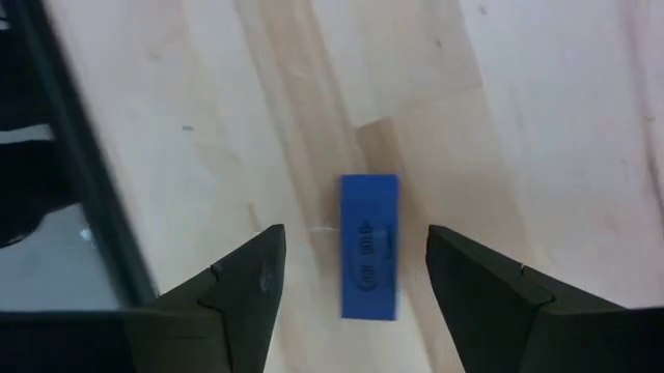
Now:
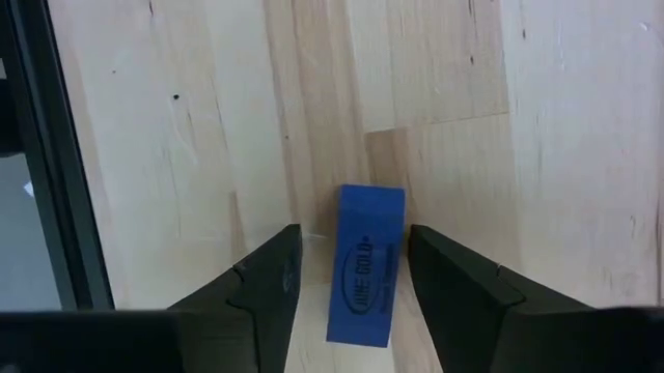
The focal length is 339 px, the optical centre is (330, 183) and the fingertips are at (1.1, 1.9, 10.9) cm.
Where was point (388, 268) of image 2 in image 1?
[389, 247]
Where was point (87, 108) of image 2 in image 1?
[117, 150]
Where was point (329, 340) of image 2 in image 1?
[344, 317]
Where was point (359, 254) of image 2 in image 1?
[361, 236]
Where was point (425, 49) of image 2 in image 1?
[394, 43]
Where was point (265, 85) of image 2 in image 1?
[259, 103]
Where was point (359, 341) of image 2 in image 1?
[371, 316]
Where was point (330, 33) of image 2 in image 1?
[307, 47]
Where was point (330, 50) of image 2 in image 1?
[310, 62]
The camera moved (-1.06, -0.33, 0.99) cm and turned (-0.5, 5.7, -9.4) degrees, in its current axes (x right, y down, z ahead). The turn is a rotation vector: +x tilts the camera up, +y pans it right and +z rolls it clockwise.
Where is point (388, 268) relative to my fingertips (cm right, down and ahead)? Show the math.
Same point in image 1: (389, 247)
Lens distortion: small
With the camera's turn undone = (389, 247) rotated by (0.5, -5.7, 9.4) degrees = (344, 249)
Disparity in x = 344 - 388 = -44 px
Pixels from centre = 344 - 330 = 14 px
Depth = (focal length * move right - pixels from centre * move ahead) / disparity = (339 * (-1.06) - 14 * 0.99) / (-44) = (-359.34 - 13.86) / (-44) = -373.2 / (-44) = 8.5 cm
Right of the camera = (x - centre x) * depth / focal length = (388 - 330) * 8.5 / 339 = 1.5 cm
Down from the camera = (y - centre y) * depth / focal length = (268 - 183) * 8.5 / 339 = 2.1 cm
Offset = (right, down, depth) - fingertips = (1.5, 2.1, 8.5) - (1.1, 1.9, 10.9) = (0.4, 0.2, -2.4) cm
Between the fingers? yes
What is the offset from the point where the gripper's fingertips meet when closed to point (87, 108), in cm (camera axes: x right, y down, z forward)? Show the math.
Same point in image 1: (117, 150)
Lens distortion: small
With the camera's turn undone = (117, 150) rotated by (0.5, -5.7, 9.4) degrees = (76, 105)
Disparity in x = 76 - 87 = -11 px
Pixels from centre = 76 - 330 = -254 px
Depth = (focal length * move right - pixels from centre * move ahead) / disparity = (339 * (-1.06) - (-254) * 0.99) / (-11) = (-359.34 - (-251.46)) / (-11) = -107.88 / (-11) = 9.8 cm
Right of the camera = (x - centre x) * depth / focal length = (87 - 330) * 9.8 / 339 = -7.0 cm
Down from the camera = (y - centre y) * depth / focal length = (108 - 183) * 9.8 / 339 = -2.2 cm
Offset = (right, down, depth) - fingertips = (-7.0, -2.2, 9.8) - (1.1, 1.9, 10.9) = (-8.1, -4.1, -1.1) cm
Between the fingers? no
